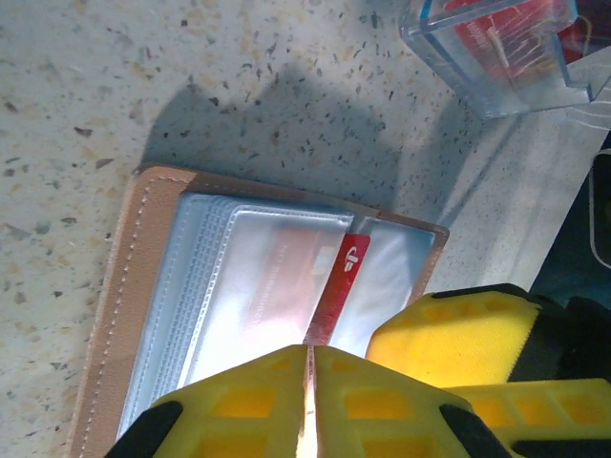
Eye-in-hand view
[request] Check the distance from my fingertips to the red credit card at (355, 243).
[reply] 5.9 cm
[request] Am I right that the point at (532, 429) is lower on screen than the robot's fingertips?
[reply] yes
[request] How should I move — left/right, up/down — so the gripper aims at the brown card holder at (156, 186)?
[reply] left: 3.6 cm; up: 4.2 cm
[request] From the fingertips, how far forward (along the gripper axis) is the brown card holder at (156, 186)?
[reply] 1.3 cm
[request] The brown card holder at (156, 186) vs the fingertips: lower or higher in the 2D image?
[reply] higher
